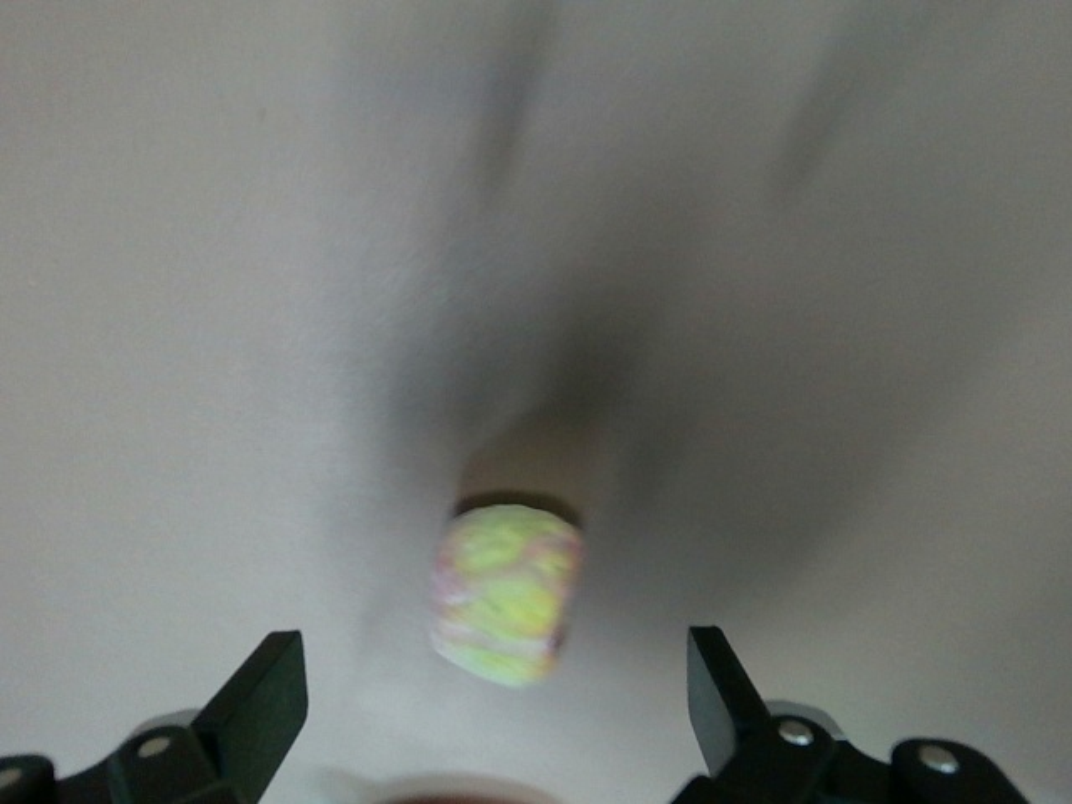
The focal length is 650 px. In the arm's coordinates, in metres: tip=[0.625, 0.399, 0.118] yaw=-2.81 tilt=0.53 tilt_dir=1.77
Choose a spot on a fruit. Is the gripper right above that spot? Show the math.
Fruit: pixel (506, 593)
Going straight down, the gripper lands at: (529, 391)
Gap right in the image ≈ -0.007 m
Gap up in the image ≈ -0.070 m
Image right, in the arm's axes = (cos(yaw), sin(yaw)) = (cos(-2.81), sin(-2.81)) = (-0.946, -0.326)
Image up, in the arm's axes = (-sin(yaw), cos(yaw)) = (0.326, -0.946)
Move = gap right · image right + gap up · image up = -0.007 · (-0.946, -0.326) + (-0.070) · (0.326, -0.946) = (-0.016, 0.069) m
Target = tip + move = (0.625, 0.399) + (-0.016, 0.069) = (0.609, 0.468) m
Length of the move = √((-0.016)² + 0.069²) = 0.071 m
Lined up (within 0.02 m)? 0.071 ≥ 0.02, so no
